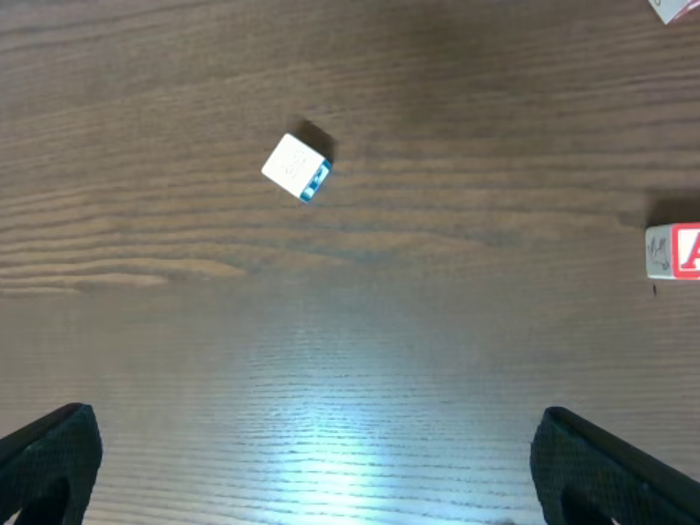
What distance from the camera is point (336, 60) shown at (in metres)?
0.323

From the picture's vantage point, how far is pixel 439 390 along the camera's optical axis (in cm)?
31.3

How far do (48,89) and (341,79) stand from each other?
23.4 centimetres

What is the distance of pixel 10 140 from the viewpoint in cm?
35.7

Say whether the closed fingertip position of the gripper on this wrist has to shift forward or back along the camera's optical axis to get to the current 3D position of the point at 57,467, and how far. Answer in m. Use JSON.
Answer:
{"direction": "back", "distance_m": 0.018}

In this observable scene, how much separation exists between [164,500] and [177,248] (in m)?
0.188

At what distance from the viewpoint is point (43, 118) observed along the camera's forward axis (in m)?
0.353

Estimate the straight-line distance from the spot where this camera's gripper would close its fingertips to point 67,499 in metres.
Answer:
0.045

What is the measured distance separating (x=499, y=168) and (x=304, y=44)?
157 millimetres

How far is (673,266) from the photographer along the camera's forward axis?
0.878ft

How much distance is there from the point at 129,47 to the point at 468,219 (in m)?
0.279

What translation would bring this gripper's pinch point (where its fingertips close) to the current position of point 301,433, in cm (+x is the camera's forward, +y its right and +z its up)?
(23.0, -2.5, -8.4)

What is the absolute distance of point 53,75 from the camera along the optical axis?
0.352m

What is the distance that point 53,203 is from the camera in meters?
0.352

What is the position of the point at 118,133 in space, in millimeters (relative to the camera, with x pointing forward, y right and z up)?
(344, -175, 98)

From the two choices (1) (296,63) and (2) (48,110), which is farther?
(2) (48,110)

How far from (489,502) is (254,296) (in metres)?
0.204

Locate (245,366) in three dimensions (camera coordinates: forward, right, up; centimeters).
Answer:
(33.0, -7.4, -7.4)

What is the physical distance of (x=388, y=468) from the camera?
0.317 meters

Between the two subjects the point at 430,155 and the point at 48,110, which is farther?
the point at 48,110

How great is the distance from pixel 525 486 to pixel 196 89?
349mm

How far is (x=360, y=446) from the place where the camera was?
32.0 centimetres

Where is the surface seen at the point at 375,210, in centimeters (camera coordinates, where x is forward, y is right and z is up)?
(31.9, 1.6, 3.5)

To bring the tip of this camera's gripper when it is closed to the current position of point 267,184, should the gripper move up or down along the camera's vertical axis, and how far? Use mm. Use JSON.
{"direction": "up", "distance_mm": 88}

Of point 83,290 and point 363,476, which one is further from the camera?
point 83,290
